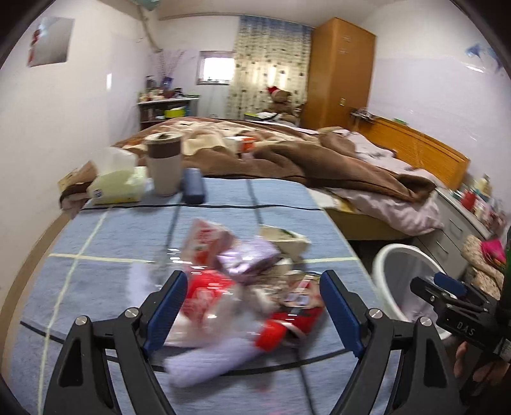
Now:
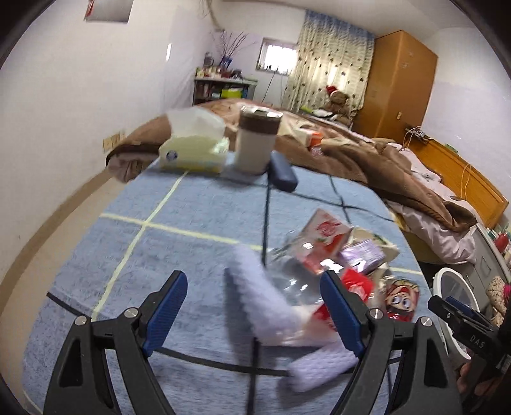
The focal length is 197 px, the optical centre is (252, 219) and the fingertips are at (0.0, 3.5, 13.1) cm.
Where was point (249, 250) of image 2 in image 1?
[142, 266]
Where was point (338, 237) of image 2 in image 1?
[213, 243]
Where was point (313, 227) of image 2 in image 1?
[192, 237]
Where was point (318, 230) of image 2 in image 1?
[197, 239]
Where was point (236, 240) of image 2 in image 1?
[143, 259]
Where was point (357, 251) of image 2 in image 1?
[238, 253]
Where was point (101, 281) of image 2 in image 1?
[50, 305]
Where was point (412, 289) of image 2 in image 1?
[314, 282]
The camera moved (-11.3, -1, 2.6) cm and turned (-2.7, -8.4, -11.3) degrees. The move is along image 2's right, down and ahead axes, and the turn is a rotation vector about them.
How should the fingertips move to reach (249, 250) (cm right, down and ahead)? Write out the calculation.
In image 1: (142, 266)
Lens distortion: too large to triangulate
Depth by eye ≈ 21.5 cm
Right of the camera = (x − centre x) × depth ÷ focal length = (249 − 252) × 21.5 ÷ 197 = -0.3 cm
Down from the camera = (y − centre y) × depth ÷ focal length = (250 − 219) × 21.5 ÷ 197 = 3.4 cm
From the fingertips = (right, down, depth) − fingertips = (-0.3, 3.4, 21.5) − (0.0, 3.5, 13.1) = (-0.3, -0.1, 8.4) cm
Between the fingers? no
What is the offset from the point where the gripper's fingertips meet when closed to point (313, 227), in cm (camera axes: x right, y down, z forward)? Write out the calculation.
In image 1: (192, 237)
Lens distortion: small
Corrected for the turn = (192, 237) rotated by (2.7, 8.4, 11.3) degrees = (221, 218)
Shift in x = 221 − 313 = -92 px
Pixels from centre = 221 − 252 = -31 px
Depth = (focal length × move right − pixels from centre × move ahead) ÷ shift = (197 × (-11.3) − (-31) × 2.6) ÷ (-92) = (-2226.1 − (-80.6)) ÷ (-92) = -2145.5 ÷ (-92) = 23.3 cm
Right of the camera ≈ 7.5 cm
Down from the camera ≈ 0.9 cm
From the fingertips = (right, down, depth) − fingertips = (7.5, 0.9, 23.3) − (0.0, 3.5, 13.1) = (7.5, -2.6, 10.2) cm
Between the fingers? no
